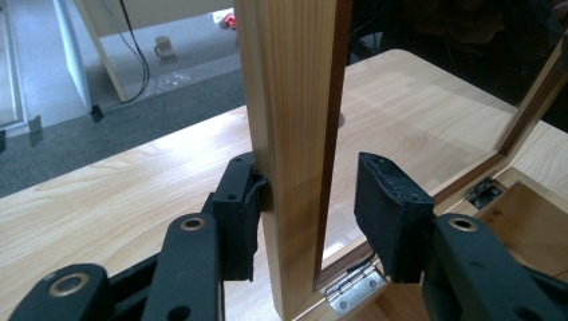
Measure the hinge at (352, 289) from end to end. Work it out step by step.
Real span ~ 3.6 cm
Edges: (331, 304), (378, 272)
Apparent span = sqrt((378 - 331)**2 + (304 - 272)**2) = 57 px
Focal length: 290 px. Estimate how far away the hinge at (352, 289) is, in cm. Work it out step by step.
Distance = focal length * real span / apparent span = 290 * 3.6 / 57 = 18.3 cm
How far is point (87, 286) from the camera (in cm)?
5.2
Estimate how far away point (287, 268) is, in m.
0.115
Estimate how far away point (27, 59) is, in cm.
173.3
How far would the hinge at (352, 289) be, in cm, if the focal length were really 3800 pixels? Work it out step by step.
Distance = focal length * real span / apparent span = 3800 * 3.6 / 57 = 240.0 cm
